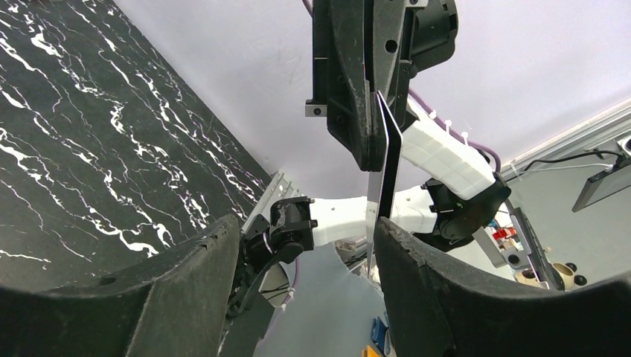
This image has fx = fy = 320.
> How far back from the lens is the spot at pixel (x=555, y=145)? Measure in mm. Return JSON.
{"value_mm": 647}
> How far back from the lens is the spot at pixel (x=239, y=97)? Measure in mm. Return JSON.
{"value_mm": 737}
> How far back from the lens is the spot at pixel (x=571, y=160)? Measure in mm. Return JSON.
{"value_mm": 539}
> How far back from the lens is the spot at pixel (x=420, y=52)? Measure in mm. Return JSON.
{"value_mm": 308}
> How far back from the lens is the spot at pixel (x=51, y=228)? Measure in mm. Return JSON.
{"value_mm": 353}
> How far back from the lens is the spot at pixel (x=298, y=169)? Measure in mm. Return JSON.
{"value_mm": 808}
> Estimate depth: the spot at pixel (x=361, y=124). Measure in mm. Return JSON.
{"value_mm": 192}
